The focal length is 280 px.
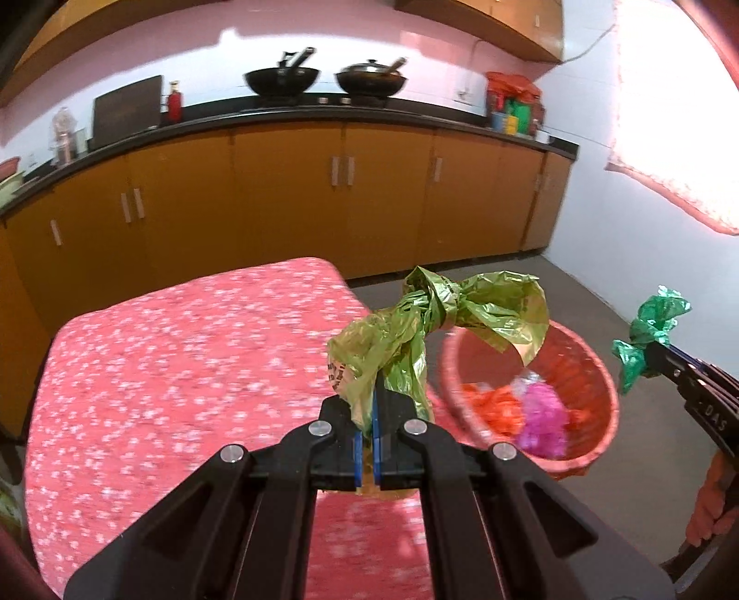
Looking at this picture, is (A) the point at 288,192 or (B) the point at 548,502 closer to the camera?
(B) the point at 548,502

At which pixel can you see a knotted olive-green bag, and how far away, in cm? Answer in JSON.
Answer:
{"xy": [434, 319], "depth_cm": 14.4}

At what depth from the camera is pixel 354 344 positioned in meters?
0.12

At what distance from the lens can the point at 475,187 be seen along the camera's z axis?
47.66 inches

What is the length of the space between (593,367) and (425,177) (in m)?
0.98

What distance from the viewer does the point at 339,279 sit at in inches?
18.03

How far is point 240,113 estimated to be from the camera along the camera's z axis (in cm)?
70.9

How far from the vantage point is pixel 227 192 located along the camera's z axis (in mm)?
821

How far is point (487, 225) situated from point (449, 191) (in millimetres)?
354

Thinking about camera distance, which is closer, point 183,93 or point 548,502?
point 548,502

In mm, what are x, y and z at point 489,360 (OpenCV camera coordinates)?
(210, 106, 459)

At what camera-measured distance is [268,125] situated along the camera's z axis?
29.40 inches

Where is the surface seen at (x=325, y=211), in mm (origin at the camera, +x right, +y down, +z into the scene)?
(-163, -328, 1015)

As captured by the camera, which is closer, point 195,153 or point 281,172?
point 195,153

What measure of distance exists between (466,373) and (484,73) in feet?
6.55

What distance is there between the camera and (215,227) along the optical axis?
0.87m

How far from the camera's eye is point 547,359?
1.376 feet

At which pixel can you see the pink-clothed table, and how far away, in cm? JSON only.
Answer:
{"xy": [161, 369], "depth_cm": 27.3}

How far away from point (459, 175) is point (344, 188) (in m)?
0.54
